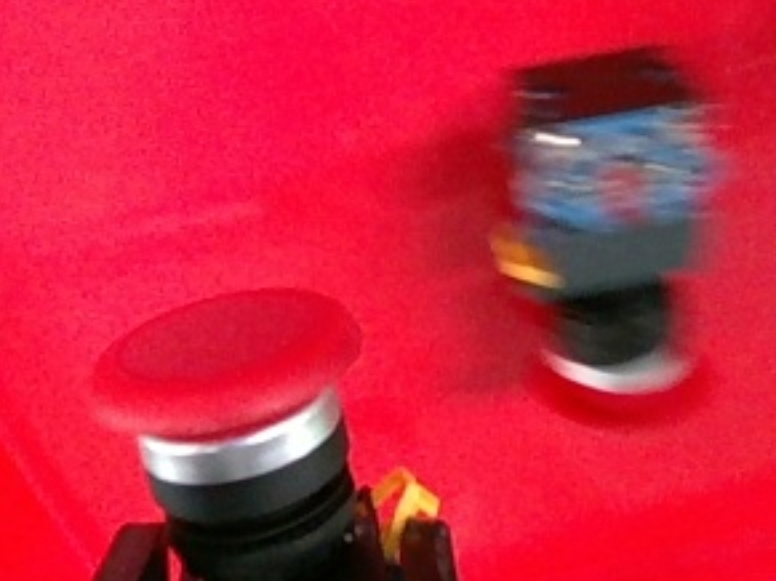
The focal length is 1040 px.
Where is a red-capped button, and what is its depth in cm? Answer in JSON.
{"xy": [225, 363], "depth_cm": 13.9}
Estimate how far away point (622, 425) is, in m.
0.230
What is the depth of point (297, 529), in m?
0.141
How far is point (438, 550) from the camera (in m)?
0.149
